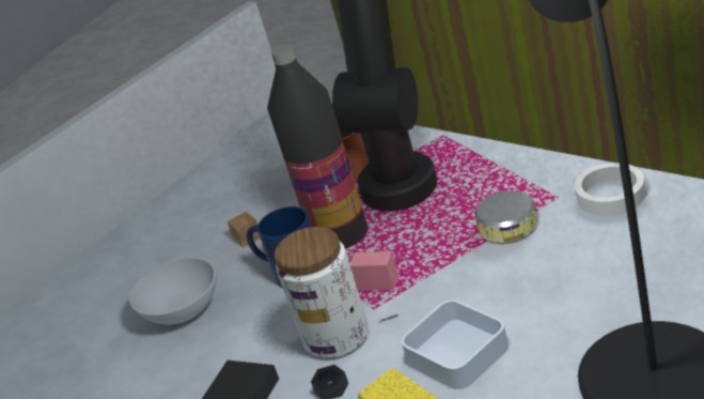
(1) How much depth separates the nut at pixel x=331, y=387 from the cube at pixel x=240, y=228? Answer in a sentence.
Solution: The cube at pixel x=240, y=228 is more remote from the camera than the nut at pixel x=331, y=387 by 32 cm.
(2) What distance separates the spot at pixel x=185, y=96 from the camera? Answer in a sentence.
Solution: The estimated depth of the spot at pixel x=185, y=96 from the camera is 184 cm.
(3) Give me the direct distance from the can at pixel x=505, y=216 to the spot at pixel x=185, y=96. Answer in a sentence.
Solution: As the crow flies, the can at pixel x=505, y=216 to the spot at pixel x=185, y=96 is 65 cm.
